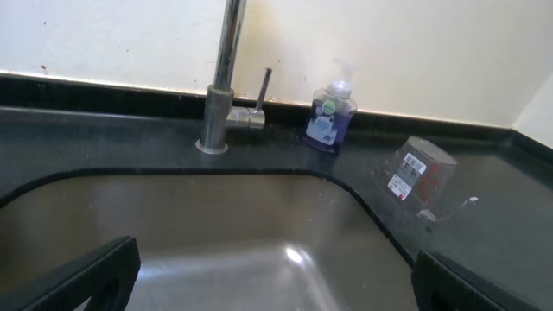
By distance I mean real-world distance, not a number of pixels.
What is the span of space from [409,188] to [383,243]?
9.6 cm

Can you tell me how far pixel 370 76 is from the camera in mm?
596

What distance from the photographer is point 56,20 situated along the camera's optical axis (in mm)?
364

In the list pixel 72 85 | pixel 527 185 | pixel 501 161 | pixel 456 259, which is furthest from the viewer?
pixel 501 161

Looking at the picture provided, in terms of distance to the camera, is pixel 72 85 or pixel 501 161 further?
pixel 501 161

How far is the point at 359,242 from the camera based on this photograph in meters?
0.37

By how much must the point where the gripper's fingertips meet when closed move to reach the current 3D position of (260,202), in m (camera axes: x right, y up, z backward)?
(-0.021, -0.027, -0.293)

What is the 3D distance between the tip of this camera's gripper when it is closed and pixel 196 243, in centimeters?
24.1

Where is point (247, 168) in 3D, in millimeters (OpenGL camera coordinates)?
(-41, -14, -416)

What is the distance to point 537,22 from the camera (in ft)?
2.24

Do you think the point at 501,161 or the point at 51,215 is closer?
the point at 51,215

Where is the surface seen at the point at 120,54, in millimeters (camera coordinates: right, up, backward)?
(-226, 151, -410)

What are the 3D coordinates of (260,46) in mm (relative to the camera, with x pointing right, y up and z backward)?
(-26, 191, -481)

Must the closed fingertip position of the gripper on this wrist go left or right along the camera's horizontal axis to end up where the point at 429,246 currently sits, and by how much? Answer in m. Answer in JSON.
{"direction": "right", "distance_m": 0.198}

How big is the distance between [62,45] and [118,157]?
17.5cm

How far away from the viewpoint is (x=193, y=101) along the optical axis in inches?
18.63

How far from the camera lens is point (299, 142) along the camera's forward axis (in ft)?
1.73

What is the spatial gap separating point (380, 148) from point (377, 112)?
98mm

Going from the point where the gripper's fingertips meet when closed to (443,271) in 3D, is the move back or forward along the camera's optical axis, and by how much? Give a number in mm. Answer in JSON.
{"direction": "back", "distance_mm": 17}

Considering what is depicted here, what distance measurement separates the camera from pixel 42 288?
0.208 ft

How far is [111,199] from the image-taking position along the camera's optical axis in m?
0.33

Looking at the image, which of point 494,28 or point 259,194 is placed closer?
point 259,194

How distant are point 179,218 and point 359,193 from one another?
0.26m

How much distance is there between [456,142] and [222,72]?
2.218ft

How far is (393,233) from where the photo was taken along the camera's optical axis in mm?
371

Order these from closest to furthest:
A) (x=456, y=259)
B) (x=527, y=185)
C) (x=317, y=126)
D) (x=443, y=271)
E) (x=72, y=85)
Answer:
(x=443, y=271), (x=456, y=259), (x=72, y=85), (x=317, y=126), (x=527, y=185)

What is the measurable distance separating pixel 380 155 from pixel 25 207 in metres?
0.55
